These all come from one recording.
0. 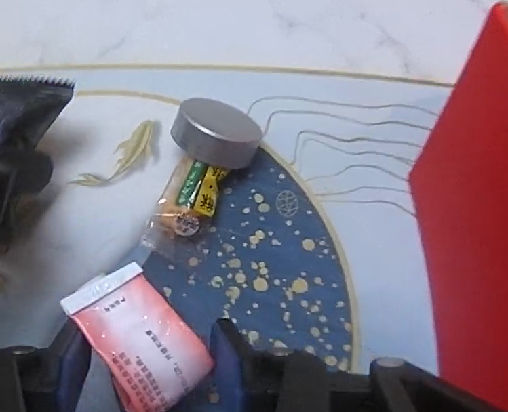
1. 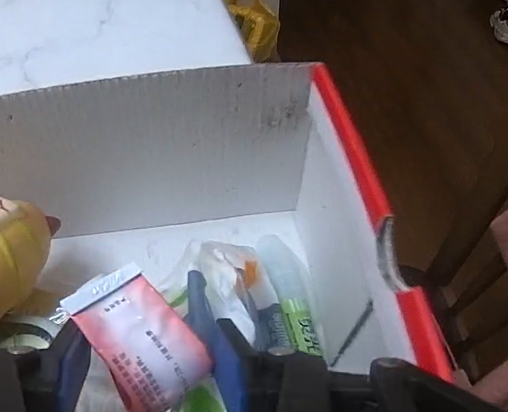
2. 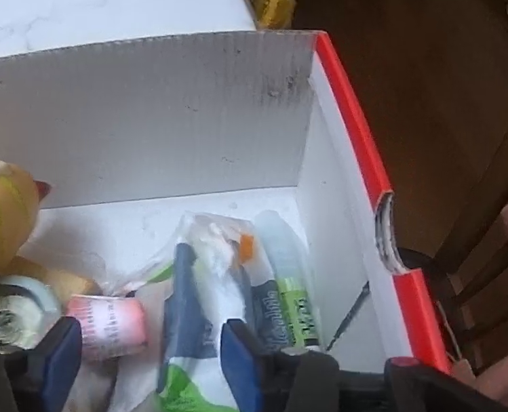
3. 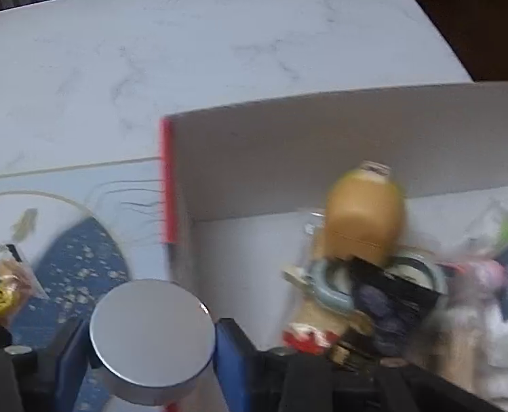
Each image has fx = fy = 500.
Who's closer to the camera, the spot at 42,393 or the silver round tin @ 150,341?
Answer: The spot at 42,393.
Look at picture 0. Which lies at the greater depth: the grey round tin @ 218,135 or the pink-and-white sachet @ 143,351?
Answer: The grey round tin.
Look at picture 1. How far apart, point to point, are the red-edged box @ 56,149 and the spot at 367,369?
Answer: 7 in.
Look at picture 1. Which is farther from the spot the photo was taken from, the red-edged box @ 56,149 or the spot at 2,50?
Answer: The spot at 2,50.
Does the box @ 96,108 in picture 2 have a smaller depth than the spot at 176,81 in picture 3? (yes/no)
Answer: Yes.
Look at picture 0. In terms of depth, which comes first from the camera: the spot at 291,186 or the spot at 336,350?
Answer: The spot at 336,350.
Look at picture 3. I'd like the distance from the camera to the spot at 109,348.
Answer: 5 in.
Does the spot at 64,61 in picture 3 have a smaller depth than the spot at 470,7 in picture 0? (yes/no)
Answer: No.
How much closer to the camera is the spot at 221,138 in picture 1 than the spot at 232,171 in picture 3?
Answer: 3 in.
